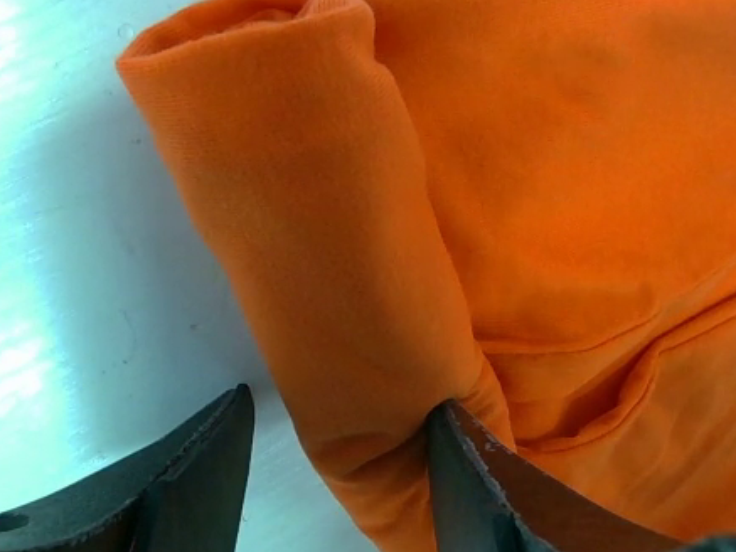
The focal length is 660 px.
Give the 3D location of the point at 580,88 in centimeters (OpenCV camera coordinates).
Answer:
(4.4, -3.9, 13.9)

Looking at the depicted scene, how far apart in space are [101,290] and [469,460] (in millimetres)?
78

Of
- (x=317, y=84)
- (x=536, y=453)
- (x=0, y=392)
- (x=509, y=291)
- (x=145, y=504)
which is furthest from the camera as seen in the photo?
(x=536, y=453)

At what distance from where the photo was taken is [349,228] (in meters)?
0.117

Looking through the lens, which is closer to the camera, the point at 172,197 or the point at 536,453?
the point at 172,197

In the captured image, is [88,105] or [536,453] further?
[536,453]

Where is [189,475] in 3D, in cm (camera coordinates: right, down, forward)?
(-2.7, 3.0, 9.6)

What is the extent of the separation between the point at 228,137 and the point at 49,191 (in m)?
0.037

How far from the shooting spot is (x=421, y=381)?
0.438 feet

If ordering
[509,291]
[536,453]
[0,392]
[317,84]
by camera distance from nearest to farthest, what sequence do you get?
[317,84] < [0,392] < [509,291] < [536,453]

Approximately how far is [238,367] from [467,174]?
0.065m

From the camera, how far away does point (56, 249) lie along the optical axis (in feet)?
0.404

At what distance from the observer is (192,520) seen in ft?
0.320

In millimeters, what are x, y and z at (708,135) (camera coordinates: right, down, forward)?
(80, -33, 157)

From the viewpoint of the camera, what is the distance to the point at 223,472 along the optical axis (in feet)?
0.386

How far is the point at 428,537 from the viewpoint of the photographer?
15.4 centimetres

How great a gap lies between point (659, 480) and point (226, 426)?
148mm

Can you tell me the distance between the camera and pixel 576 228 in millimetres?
153

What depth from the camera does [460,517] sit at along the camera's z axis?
0.315ft

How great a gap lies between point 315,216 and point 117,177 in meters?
0.038

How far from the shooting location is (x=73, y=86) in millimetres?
114

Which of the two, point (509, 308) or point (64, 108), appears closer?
point (64, 108)

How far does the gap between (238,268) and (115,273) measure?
0.088 feet
